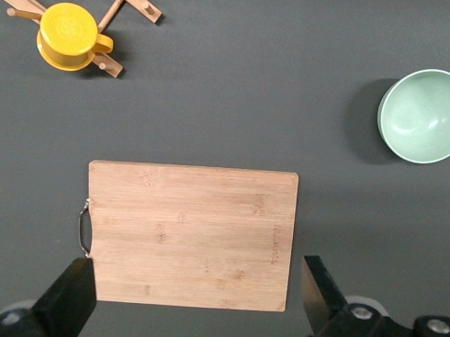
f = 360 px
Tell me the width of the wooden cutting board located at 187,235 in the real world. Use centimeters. ~32.5 cm
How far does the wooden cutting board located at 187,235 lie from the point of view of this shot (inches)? ~22.7 in
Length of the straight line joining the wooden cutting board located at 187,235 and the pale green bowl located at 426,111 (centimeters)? ~42.2 cm
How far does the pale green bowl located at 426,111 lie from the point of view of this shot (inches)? ~21.5 in
